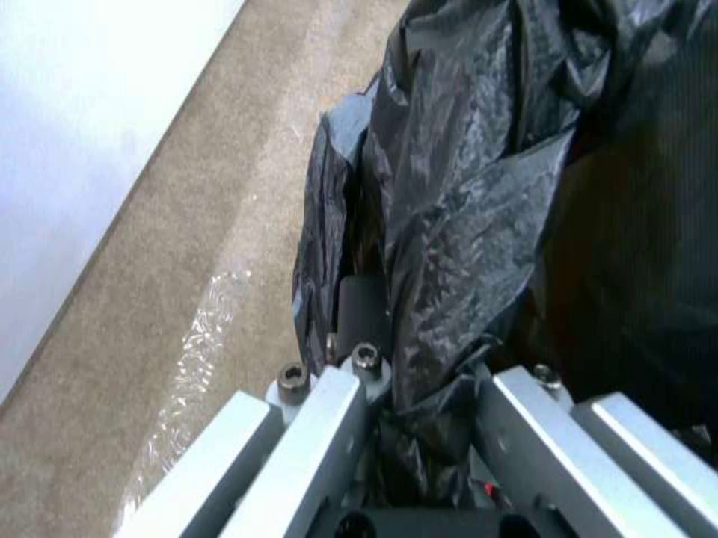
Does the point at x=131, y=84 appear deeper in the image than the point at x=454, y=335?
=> yes
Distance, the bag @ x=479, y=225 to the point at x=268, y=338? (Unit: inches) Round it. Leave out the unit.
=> 17
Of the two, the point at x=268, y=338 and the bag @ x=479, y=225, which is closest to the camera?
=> bag @ x=479, y=225
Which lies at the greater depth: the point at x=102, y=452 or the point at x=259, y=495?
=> point at x=102, y=452
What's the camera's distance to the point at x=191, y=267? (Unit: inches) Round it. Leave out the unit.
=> 19
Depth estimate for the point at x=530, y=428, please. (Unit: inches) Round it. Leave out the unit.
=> 3
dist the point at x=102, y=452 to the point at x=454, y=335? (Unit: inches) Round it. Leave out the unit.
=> 17
